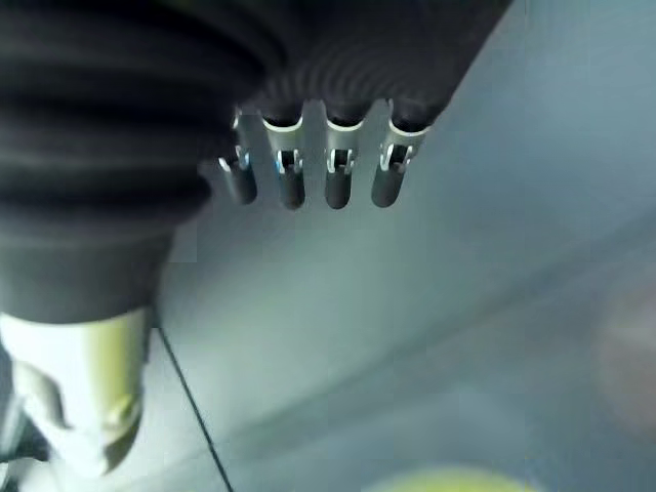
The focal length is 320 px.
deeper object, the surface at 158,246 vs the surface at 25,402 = the surface at 25,402
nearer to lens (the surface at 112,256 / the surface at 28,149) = the surface at 28,149
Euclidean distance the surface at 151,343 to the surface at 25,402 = 215 mm
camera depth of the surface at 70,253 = 78 mm
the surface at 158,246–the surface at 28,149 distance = 43 mm
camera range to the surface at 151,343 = 350 mm
